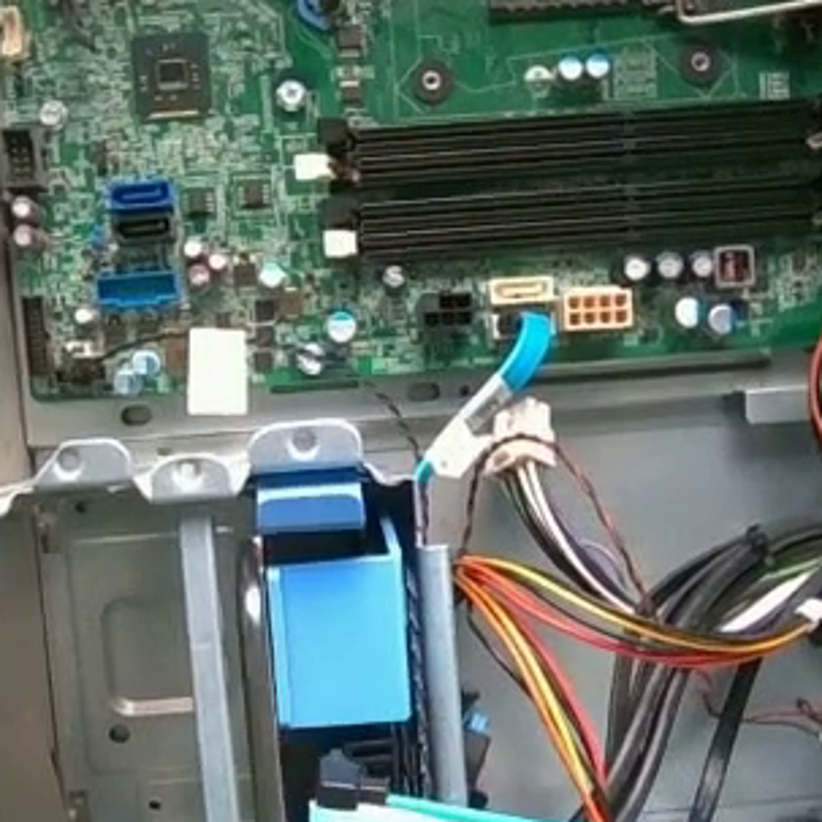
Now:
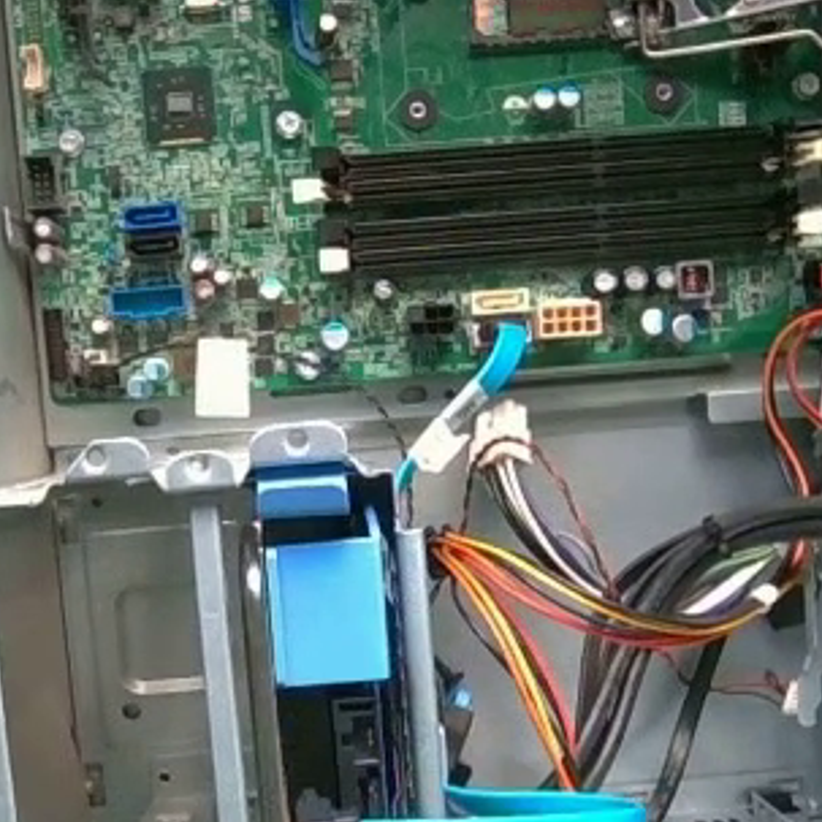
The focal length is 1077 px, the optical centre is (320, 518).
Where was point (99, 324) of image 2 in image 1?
[83, 313]
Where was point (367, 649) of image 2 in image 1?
[385, 678]
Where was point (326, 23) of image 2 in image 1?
out of view
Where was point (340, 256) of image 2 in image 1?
[346, 239]
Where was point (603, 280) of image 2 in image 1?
[634, 267]
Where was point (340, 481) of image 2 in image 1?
[354, 489]
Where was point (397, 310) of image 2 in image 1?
[408, 299]
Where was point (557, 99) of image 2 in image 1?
[584, 68]
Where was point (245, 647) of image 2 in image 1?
[242, 670]
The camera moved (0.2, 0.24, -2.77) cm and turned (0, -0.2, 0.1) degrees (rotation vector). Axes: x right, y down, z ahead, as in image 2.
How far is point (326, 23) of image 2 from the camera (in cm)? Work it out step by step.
Match in image 1: out of view, so can't triangulate
Depth by eye ≈ 31.1 cm
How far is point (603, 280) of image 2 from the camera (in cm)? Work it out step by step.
Match in image 1: (634, 267)
Lens distortion: small
With the camera's turn undone = (634, 267) rotated by (0, 0.2, -0.1) degrees = (638, 266)
Disparity in x = 638 - 603 = 35 px
Pixels from centre = 638 - 320 = 318 px
Depth = (focal length × move right - pixels from centre × move ahead) / disparity = (1077 × 0.2 - 318 × (-2.77)) / 35 = (215.4 - (-880.86)) / 35 = 1096.26 / 35 = 31.3 cm
